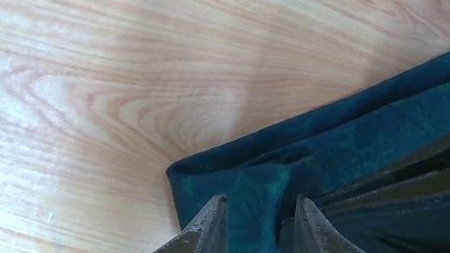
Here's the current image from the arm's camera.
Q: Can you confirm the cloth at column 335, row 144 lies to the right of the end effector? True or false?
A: true
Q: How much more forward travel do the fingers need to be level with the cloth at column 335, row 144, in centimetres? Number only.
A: 5.5
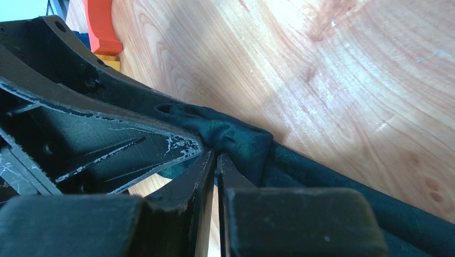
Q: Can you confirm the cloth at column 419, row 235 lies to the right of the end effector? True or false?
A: true
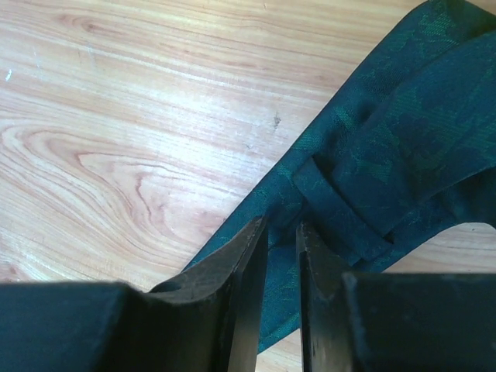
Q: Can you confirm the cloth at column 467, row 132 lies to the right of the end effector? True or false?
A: true
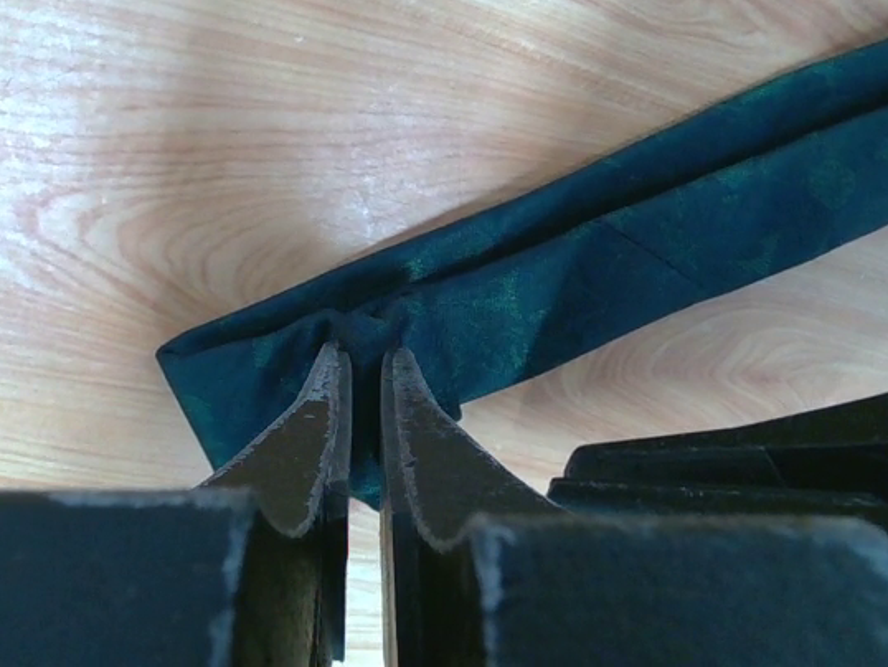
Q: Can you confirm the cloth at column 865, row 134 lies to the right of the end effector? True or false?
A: true
